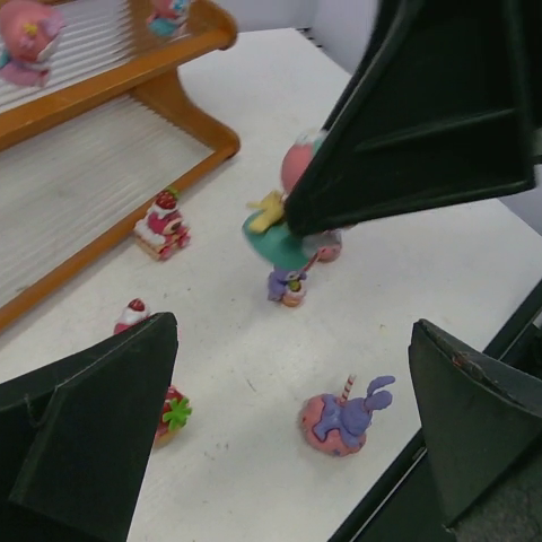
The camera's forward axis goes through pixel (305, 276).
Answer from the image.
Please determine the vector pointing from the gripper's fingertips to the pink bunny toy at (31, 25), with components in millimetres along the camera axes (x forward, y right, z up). (159, -188, 193)
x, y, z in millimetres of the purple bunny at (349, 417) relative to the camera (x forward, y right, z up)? (394, 39, -126)
